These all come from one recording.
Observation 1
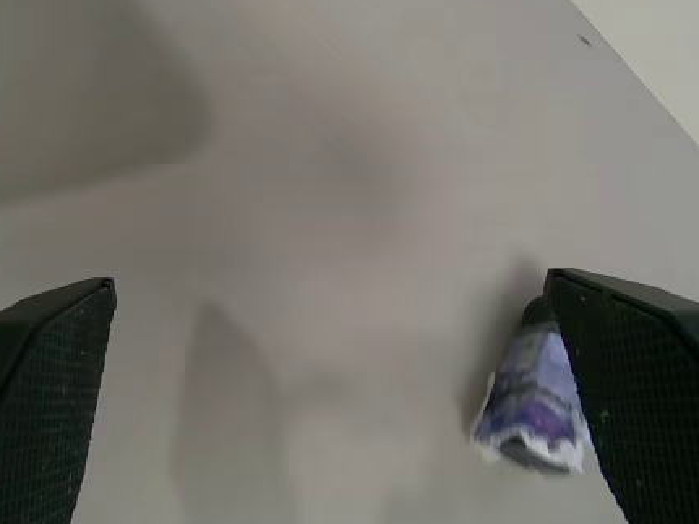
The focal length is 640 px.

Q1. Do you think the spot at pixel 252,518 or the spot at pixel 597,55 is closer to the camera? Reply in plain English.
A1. Pretty sure it's the spot at pixel 252,518.

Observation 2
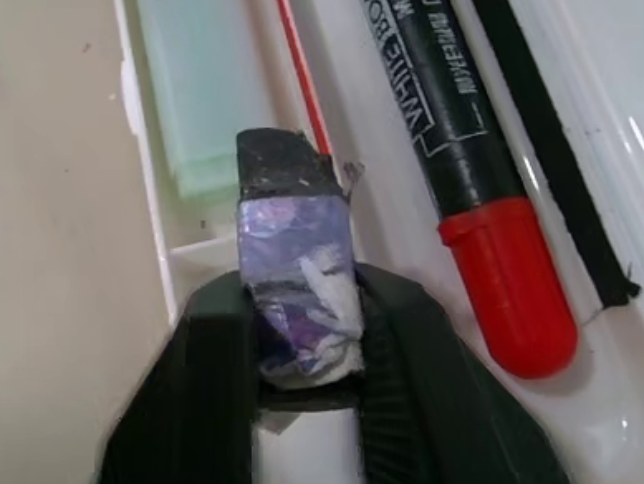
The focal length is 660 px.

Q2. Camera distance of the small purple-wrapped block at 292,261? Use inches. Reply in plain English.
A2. Roughly 3.3 inches from the viewpoint.

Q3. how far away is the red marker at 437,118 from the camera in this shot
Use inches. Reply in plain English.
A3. It's roughly 5.8 inches from the lens.

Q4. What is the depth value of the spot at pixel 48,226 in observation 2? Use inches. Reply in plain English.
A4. Maybe 6.0 inches.

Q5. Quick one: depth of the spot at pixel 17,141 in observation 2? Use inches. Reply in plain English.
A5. I'd estimate 6.3 inches.

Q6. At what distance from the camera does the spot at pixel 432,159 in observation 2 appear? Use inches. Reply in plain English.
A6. Depth: 5.8 inches.

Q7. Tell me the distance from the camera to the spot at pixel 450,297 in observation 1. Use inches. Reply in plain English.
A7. That's 6.8 inches.

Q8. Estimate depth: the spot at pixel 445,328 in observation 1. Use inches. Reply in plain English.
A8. It's roughly 6.7 inches from the lens.

